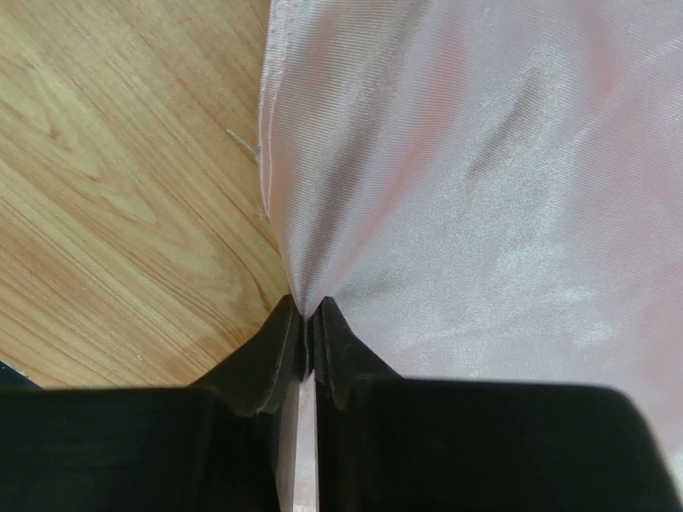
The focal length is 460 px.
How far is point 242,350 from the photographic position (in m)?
0.098

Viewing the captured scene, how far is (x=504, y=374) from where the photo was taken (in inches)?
6.77

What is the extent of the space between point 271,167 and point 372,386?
102 millimetres

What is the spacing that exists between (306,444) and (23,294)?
4.48 inches

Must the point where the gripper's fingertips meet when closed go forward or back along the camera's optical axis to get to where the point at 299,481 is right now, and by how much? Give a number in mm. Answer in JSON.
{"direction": "forward", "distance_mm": 38}

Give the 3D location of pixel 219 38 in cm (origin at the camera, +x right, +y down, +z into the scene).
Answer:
(-3.1, -5.5, 11.3)

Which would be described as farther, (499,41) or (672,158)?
(672,158)

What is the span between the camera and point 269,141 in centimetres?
12.6

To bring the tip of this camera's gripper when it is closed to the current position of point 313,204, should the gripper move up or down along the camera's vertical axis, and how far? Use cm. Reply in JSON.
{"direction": "up", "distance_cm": 3.2}

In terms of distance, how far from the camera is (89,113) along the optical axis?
0.118 m

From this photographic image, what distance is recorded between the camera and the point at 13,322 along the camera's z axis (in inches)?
5.72

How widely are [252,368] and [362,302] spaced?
69mm

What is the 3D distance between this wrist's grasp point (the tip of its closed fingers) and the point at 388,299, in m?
0.028

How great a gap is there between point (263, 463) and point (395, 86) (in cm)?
10.1

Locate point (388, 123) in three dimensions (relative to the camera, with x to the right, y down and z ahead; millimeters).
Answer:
(12, -36, 127)

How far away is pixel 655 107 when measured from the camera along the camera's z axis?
0.133 meters

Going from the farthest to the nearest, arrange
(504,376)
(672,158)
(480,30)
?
(504,376) > (672,158) > (480,30)

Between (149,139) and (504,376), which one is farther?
(504,376)

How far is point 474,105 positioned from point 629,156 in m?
0.051

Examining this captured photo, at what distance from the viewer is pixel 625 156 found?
0.456 feet

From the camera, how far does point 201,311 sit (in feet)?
0.492

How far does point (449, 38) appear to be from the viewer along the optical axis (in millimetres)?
118

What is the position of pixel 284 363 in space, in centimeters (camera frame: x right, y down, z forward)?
(-1.2, 2.1, 9.1)

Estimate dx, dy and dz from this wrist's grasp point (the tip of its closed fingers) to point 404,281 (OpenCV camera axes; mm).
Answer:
(33, -9, 0)

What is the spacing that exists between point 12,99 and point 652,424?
0.810 ft

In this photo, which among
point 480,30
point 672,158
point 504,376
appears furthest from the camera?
point 504,376

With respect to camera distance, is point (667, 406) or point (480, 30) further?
point (667, 406)
